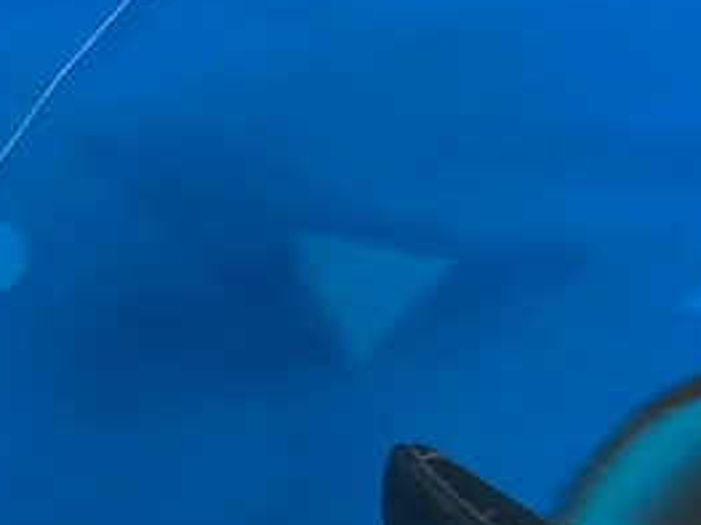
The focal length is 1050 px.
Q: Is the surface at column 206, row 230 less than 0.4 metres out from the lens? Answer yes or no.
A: yes
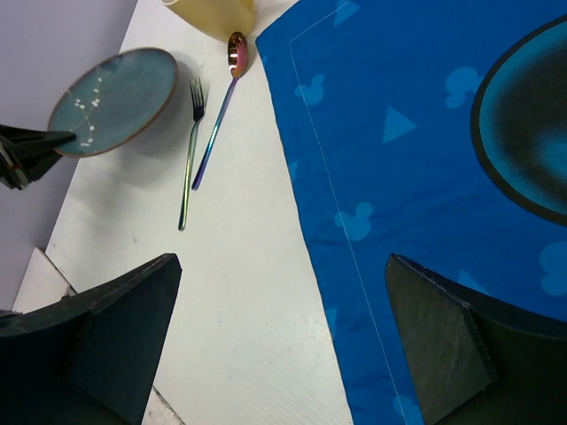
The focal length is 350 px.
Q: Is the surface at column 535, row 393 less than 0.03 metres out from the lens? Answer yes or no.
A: no
